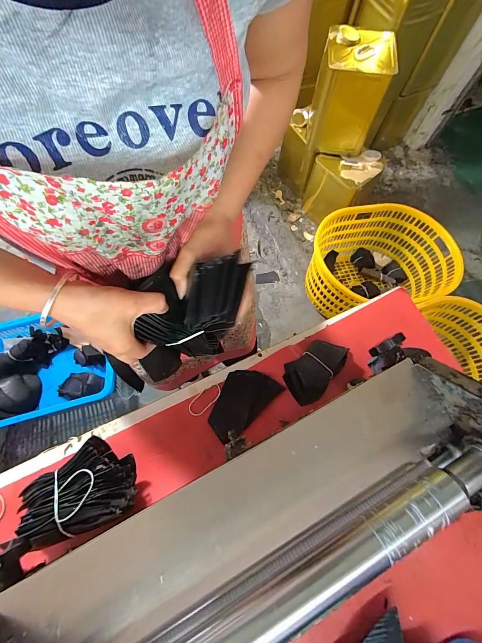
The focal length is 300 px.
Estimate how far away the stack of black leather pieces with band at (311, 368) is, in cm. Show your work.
Edges: (291, 393), (347, 347)
Real size: about 12.6 cm
Size in the image = sqrt((347 - 291)^2 + (393 - 347)^2) = 72 px
Distance from the camera = focal length * real size / size in the image = 300 * 12.6 / 72 = 52.5 cm
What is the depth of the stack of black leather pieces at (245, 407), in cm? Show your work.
Edges: (273, 378), (217, 437)
Real size: about 14.1 cm
Size in the image = sqrt((273 - 217)^2 + (437 - 378)^2) = 81 px
Distance from the camera = focal length * real size / size in the image = 300 * 14.1 / 81 = 52.2 cm
